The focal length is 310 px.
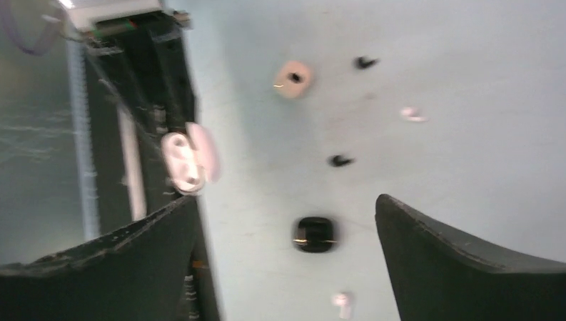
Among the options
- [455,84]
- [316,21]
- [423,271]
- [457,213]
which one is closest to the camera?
[423,271]

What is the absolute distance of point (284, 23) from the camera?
0.478 metres

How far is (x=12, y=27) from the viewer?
524 millimetres

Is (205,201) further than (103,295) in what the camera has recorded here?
Yes

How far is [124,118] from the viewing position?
462 mm

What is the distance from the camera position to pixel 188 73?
25.4 centimetres

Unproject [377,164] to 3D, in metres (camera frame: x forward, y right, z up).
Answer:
(0.414, 0.127, -0.006)

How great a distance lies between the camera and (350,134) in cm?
42.7

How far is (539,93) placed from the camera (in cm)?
41.5

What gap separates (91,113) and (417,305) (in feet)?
1.688

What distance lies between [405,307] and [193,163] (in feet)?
0.638

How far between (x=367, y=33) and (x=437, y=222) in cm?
42.4

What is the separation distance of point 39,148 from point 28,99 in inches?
3.52

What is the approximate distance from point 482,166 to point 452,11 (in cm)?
23.9

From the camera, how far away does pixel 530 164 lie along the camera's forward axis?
15.52 inches

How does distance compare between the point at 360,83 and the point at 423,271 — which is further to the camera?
the point at 360,83

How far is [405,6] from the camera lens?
465 millimetres

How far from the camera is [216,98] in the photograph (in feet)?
1.511

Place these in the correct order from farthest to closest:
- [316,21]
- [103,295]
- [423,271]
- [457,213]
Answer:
[316,21] → [457,213] → [423,271] → [103,295]

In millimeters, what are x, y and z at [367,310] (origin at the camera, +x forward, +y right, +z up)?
(374, 105, -185)

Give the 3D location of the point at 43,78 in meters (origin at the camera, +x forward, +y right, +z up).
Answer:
(0.494, -0.384, 0.131)

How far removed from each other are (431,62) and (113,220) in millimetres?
504

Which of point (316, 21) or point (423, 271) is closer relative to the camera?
point (423, 271)
